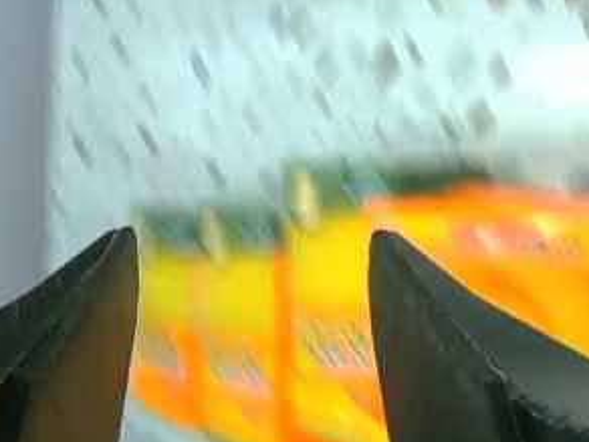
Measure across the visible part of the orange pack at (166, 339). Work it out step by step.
Physical size ≈ 12.3 cm
Edges: (166, 418), (168, 208)
Size in pixels = √((168 - 166)² + (418 - 208)²) = 210 px
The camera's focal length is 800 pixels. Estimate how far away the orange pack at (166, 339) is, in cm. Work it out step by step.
Distance = focal length · physical size / size in pixels = 800 · 12.3 / 210 = 46.9 cm
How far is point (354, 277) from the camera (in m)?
0.346
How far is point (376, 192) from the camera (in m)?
0.337
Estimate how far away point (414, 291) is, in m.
0.110
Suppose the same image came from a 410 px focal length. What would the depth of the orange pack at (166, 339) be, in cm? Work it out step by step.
Distance = focal length · physical size / size in pixels = 410 · 12.3 / 210 = 24.0 cm
